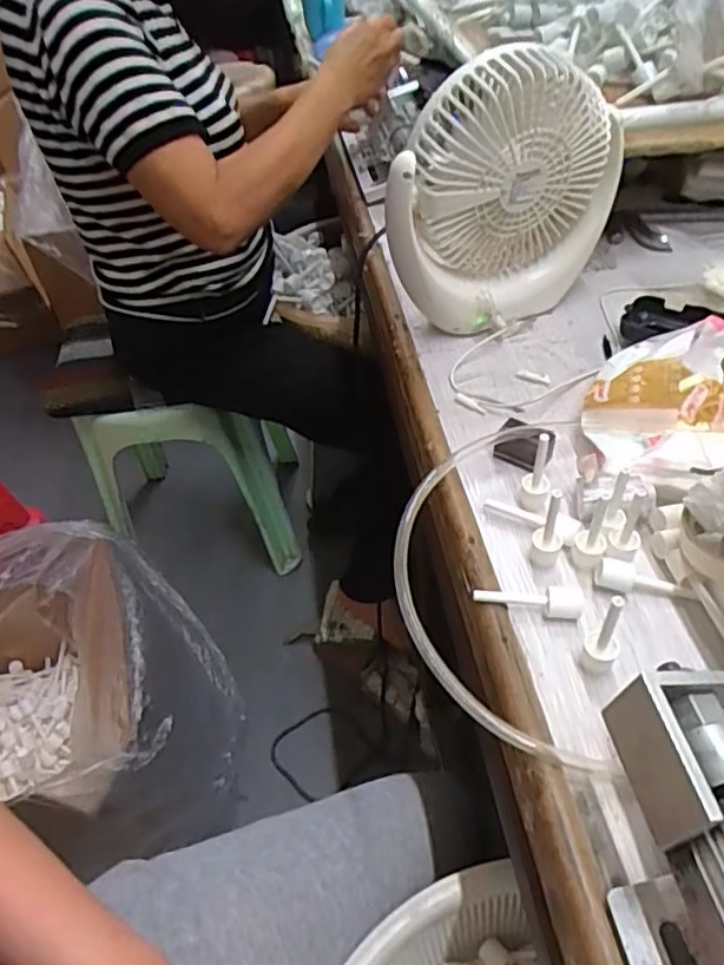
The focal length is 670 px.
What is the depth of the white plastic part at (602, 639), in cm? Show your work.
Edge pixels: (625, 600), (582, 668)
True span: about 4.5 cm
Span in the image = sqrt((625 - 582)^2 + (668 - 600)^2) = 80 px
Depth = focal length * true span / span in the image = 670 * 4.5 / 80 = 37.7 cm
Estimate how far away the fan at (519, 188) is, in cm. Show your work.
Edge pixels: (504, 44), (504, 322)
True span: about 23.2 cm
Span in the image = 322 - 44 = 278 px
Depth = focal length * true span / span in the image = 670 * 23.2 / 278 = 55.9 cm
